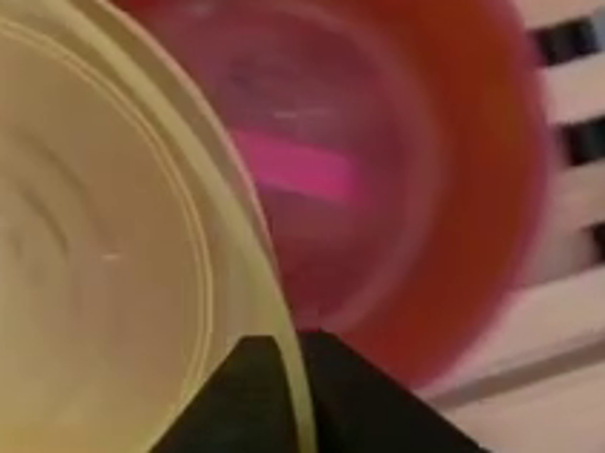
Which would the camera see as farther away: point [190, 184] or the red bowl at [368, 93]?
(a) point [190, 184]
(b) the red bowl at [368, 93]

(b)

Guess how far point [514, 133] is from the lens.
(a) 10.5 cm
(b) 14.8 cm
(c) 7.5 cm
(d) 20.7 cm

(d)

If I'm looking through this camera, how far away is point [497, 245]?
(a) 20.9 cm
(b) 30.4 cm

(a)

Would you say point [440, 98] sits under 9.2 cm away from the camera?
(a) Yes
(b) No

(b)

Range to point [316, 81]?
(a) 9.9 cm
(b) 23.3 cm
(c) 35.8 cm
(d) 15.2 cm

(b)

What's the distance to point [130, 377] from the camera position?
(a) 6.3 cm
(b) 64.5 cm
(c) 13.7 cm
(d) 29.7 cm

(c)

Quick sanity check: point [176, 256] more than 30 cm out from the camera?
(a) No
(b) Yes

(a)

